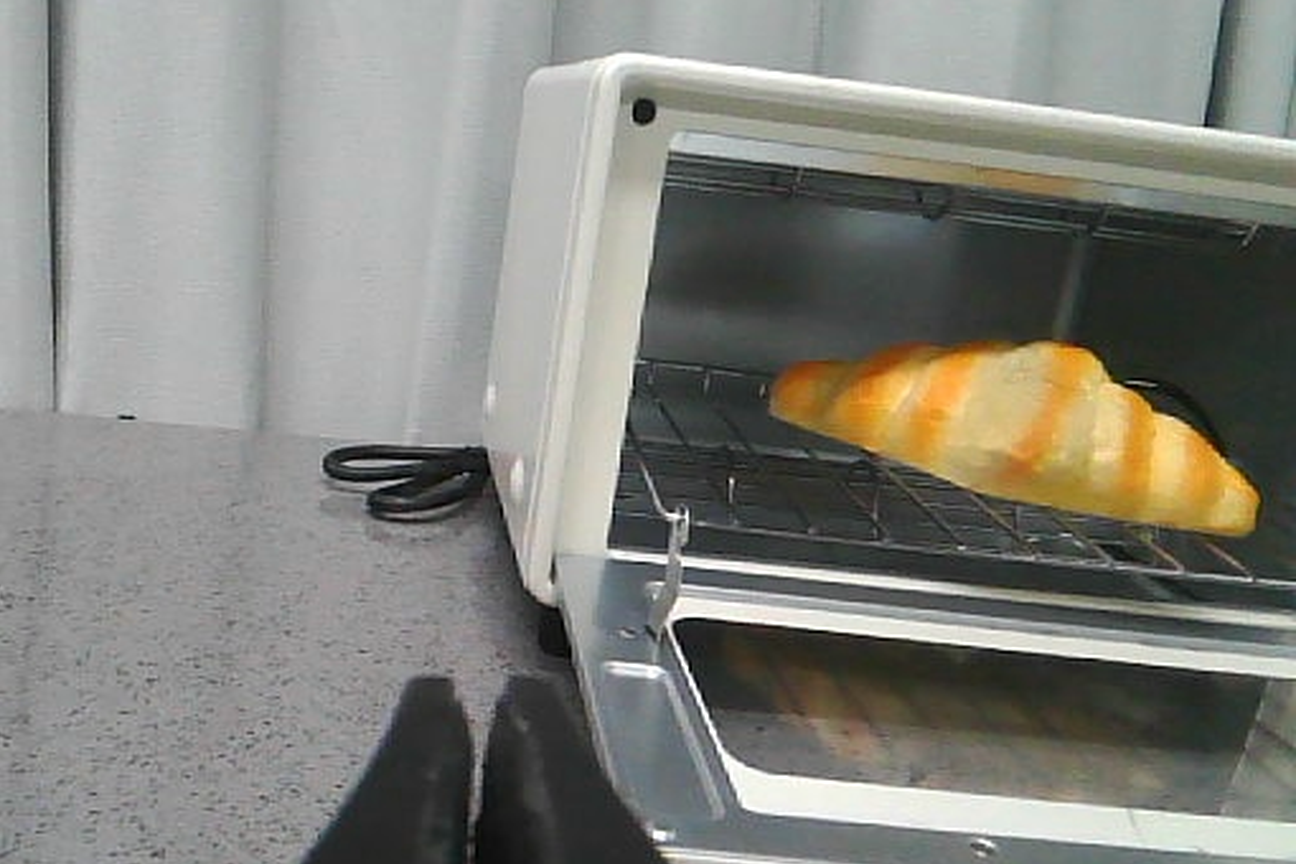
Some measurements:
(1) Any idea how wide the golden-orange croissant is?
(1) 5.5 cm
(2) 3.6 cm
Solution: 1
